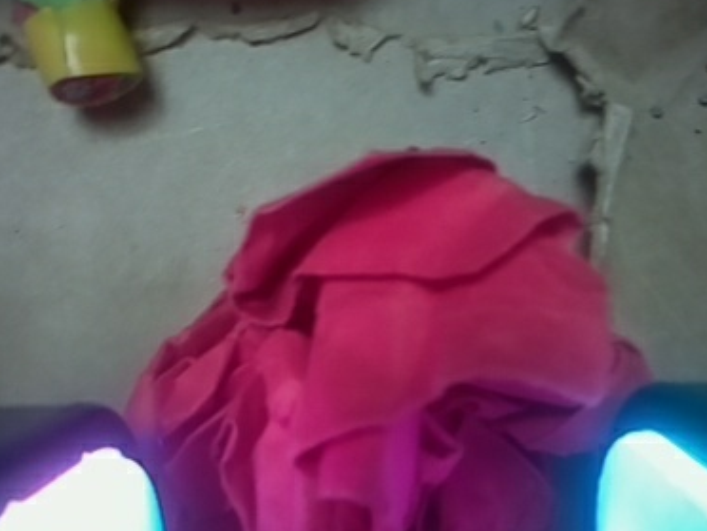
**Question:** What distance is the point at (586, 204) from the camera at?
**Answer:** 0.100 meters

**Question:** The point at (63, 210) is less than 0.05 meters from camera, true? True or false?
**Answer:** false

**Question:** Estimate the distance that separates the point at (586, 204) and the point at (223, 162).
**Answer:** 0.058 meters

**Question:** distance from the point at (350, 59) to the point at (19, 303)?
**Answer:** 0.061 meters

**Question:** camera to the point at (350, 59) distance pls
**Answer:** 0.096 meters

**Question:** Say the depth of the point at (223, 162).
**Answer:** 0.094 meters

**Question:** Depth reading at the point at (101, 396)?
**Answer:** 0.092 meters

